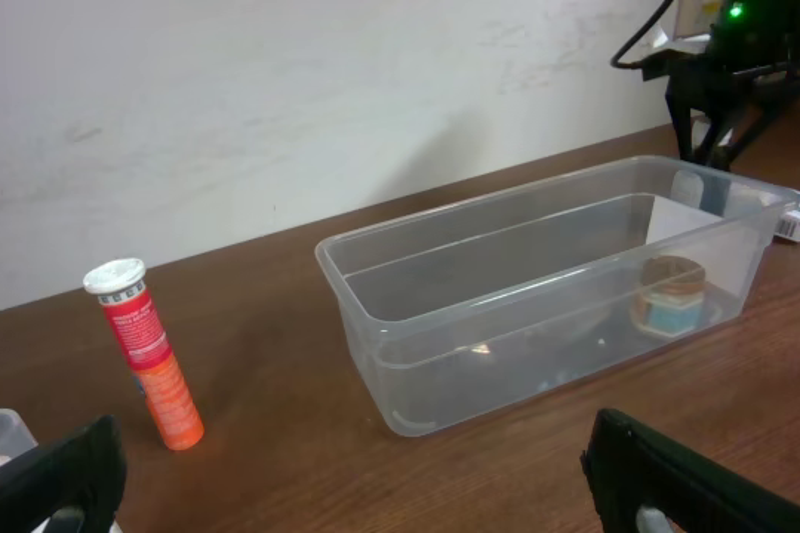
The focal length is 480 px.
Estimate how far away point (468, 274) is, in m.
0.41
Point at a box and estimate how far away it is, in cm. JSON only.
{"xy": [504, 295], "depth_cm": 27.5}
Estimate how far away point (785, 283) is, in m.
0.40
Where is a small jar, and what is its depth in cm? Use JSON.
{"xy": [670, 296], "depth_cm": 33.3}
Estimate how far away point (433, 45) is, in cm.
63.9
